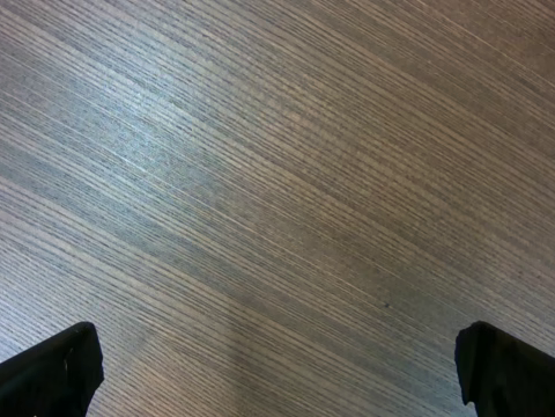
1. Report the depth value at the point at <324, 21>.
about 0.192m
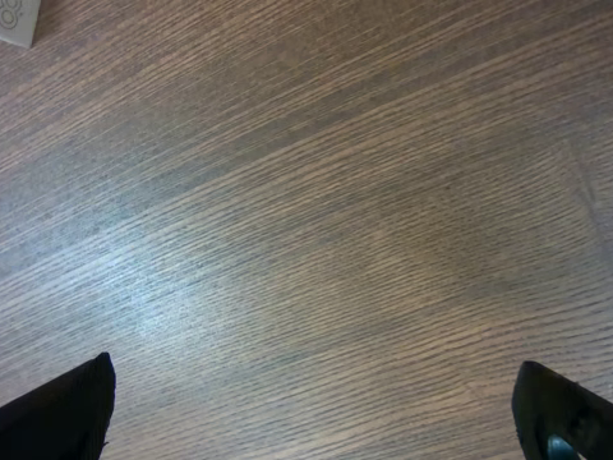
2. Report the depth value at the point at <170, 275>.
about 0.218m
